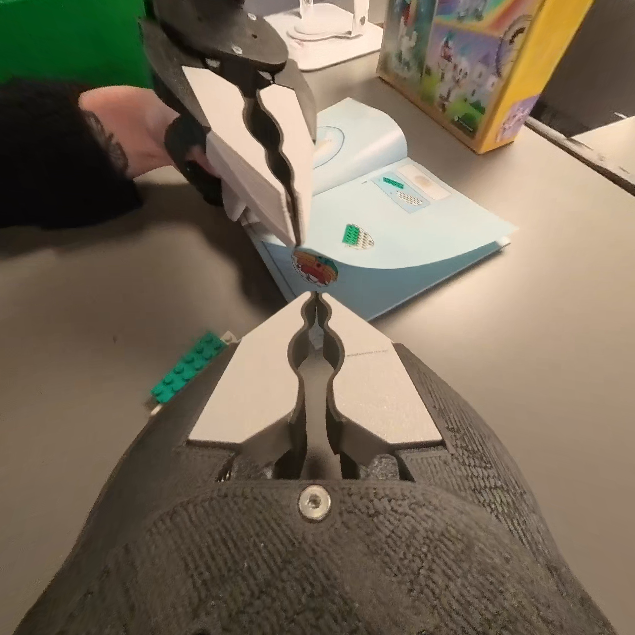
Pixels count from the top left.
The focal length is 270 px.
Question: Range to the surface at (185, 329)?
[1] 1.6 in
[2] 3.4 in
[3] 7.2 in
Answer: 3

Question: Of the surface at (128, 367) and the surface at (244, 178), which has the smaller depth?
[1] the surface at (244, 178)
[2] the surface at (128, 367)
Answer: 1

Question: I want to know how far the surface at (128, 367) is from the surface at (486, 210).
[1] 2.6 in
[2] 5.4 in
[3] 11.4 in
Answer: 3

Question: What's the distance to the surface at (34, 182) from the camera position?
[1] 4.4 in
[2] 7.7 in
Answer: 2

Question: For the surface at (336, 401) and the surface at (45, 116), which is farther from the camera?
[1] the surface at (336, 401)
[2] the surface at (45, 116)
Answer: 2

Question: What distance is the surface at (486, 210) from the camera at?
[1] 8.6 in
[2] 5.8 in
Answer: 1

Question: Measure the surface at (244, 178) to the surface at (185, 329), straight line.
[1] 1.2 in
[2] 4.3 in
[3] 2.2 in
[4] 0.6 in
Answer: 2

